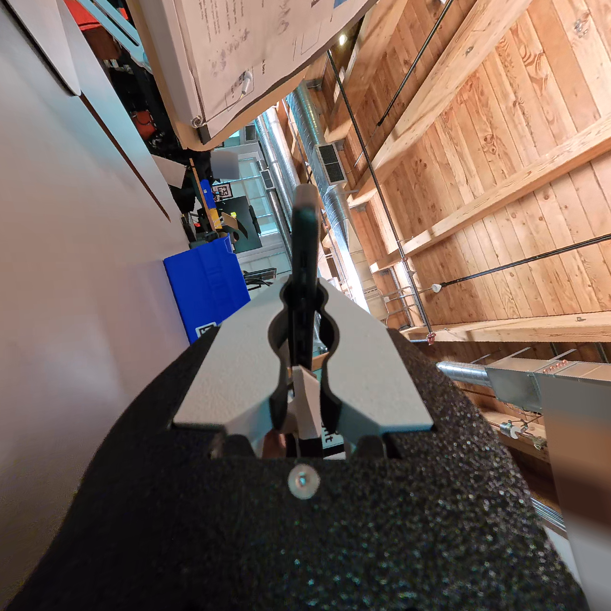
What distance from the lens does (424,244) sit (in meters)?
3.17

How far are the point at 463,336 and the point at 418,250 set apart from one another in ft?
4.04

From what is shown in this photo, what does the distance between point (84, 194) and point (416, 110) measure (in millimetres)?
3414

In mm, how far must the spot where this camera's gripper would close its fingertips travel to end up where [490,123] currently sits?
3288

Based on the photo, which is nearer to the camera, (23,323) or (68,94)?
(23,323)

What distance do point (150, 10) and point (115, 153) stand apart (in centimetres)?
19.8

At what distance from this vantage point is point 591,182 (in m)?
1.89

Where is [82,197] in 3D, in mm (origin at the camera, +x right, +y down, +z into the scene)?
(-174, -85, 200)

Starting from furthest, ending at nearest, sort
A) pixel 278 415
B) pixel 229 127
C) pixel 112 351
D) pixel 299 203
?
pixel 229 127, pixel 112 351, pixel 299 203, pixel 278 415

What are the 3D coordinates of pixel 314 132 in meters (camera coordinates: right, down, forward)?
(0.149, -2.747, 4.064)

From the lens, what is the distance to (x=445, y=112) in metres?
2.76

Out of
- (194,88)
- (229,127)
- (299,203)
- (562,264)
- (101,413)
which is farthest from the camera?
(562,264)

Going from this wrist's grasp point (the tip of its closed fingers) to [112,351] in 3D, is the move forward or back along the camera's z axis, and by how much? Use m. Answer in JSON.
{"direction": "forward", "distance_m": 0.020}

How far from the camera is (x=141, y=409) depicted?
67mm

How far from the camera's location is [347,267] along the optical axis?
4178 mm

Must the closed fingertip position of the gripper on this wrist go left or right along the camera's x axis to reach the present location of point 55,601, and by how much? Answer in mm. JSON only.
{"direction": "left", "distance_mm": 37}

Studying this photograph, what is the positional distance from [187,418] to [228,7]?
32.8cm

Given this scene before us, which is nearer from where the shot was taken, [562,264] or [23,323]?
[23,323]

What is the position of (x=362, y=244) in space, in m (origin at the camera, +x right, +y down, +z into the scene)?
(1.062, -1.139, 4.766)

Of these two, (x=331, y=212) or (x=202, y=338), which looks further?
(x=331, y=212)

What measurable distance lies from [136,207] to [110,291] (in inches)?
7.59

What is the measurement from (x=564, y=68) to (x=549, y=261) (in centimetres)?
141.2

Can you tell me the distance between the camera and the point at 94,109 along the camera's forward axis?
29.6 cm

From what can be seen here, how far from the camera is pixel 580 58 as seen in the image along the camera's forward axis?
5.740 ft

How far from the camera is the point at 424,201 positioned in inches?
134.75

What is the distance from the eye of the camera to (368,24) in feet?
9.50

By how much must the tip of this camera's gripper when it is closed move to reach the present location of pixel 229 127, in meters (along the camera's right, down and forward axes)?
(-0.100, -0.220, 0.185)
